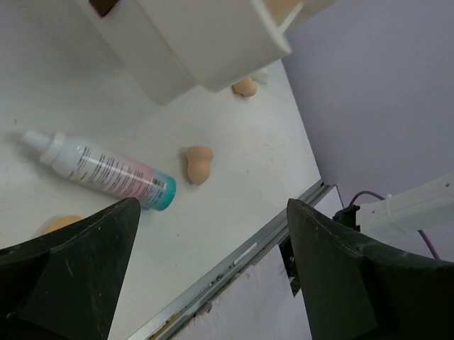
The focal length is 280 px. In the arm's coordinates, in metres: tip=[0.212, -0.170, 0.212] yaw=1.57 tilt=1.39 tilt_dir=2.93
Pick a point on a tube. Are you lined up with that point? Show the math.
Tube: at (106, 174)
Where the gripper would land if it went straight down: (68, 243)
Offset right in the picture ≈ 0.006 m
Offset up in the picture ≈ 0.063 m
Picture right, in the arm's axes = (cos(yaw), sin(yaw)) = (cos(1.57), sin(1.57)) = (0.001, 1.000)
Picture up, in the arm's axes = (-sin(yaw), cos(yaw)) = (-1.000, 0.001)
Move = offset right × picture right + offset up × picture up = 0.006 × (0.001, 1.000) + 0.063 × (-1.000, 0.001) = (-0.063, 0.006) m
Target = tip + move = (0.212, -0.170) + (-0.063, 0.006) = (0.149, -0.164) m
Length of the move = √((-0.063)² + 0.006²) = 0.063 m
Lined up (within 0.02 m)? 0.063 ≥ 0.02, so no
